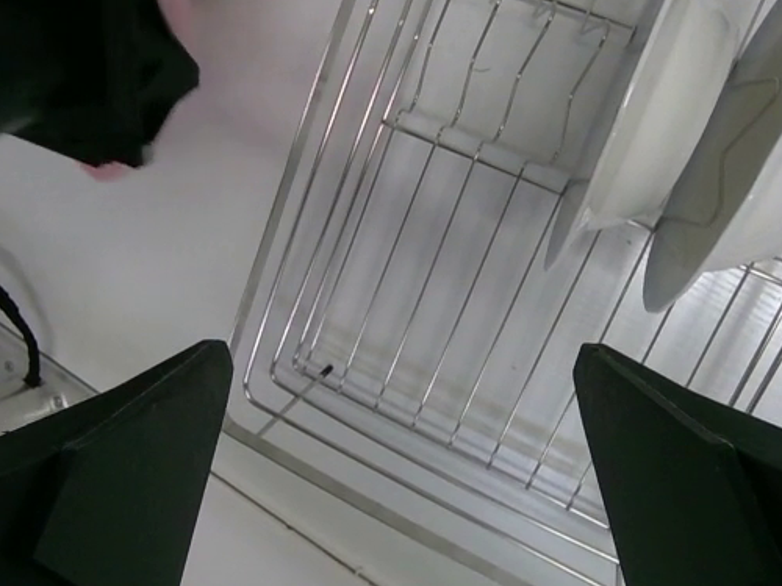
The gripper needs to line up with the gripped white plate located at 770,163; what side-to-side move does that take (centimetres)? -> Right by 13.2 cm.
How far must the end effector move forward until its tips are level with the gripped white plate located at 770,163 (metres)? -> 0.086 m.
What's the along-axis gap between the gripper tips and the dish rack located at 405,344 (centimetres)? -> 17.3 cm.
